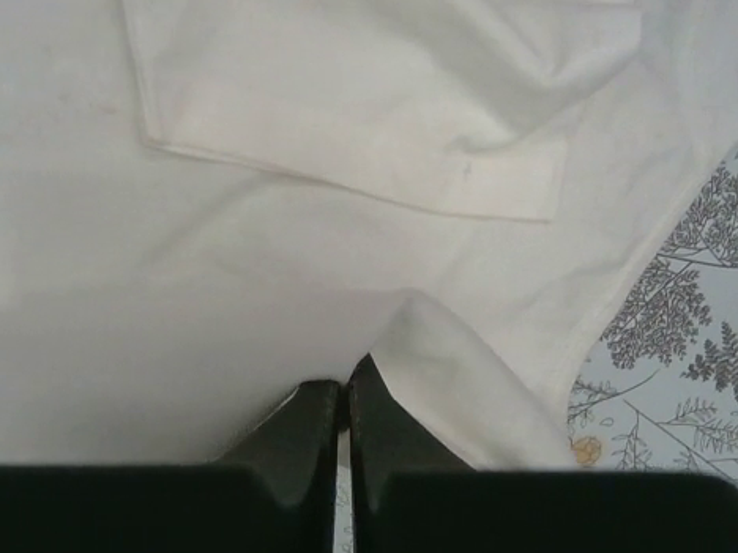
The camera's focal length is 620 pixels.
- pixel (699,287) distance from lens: 30 cm.
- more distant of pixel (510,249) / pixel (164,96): Pixel (510,249).
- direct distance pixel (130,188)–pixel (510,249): 16 cm.
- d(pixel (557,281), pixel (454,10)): 13 cm.
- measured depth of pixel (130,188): 24 cm.
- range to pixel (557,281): 28 cm.
